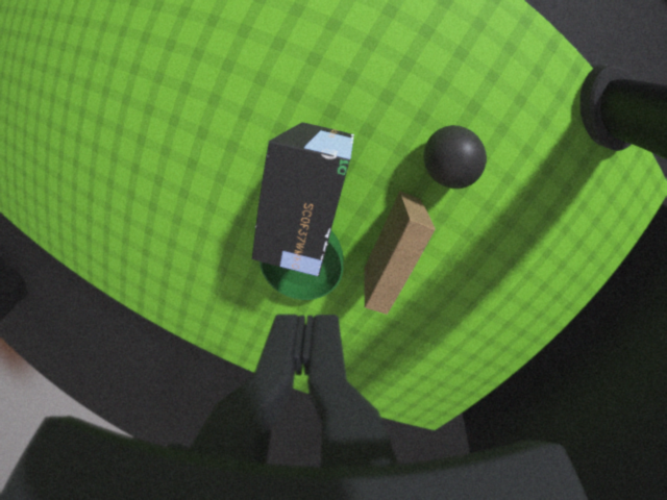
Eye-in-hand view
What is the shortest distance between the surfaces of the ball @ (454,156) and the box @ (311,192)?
2 in.

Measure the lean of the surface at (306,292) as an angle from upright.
4 deg.

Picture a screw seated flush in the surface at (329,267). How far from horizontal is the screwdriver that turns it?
90 deg.

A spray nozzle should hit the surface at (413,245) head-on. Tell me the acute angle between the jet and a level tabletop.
90 deg.

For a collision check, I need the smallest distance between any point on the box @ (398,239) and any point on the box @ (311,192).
2 in.

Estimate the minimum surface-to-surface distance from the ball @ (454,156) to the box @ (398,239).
1 in.

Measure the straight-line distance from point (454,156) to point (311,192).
4 in.

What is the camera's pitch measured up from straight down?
30 deg.

